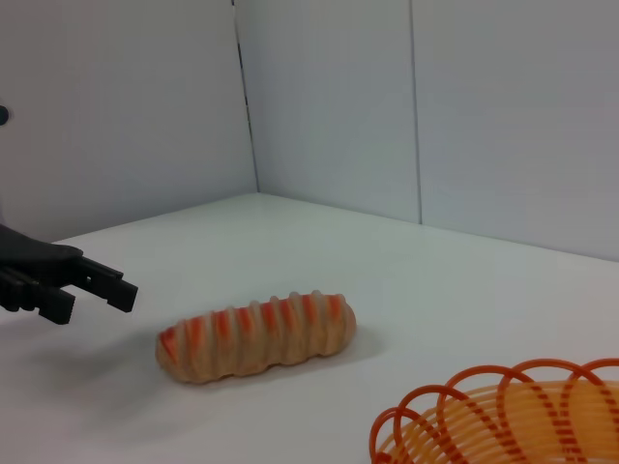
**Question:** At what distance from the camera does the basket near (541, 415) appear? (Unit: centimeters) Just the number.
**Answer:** 29.0

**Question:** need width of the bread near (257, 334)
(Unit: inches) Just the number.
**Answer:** 2.0

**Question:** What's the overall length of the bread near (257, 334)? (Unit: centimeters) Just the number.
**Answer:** 14.7

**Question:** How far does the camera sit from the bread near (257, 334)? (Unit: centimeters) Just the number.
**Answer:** 41.6

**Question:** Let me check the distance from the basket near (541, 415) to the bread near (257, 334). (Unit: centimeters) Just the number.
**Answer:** 19.8

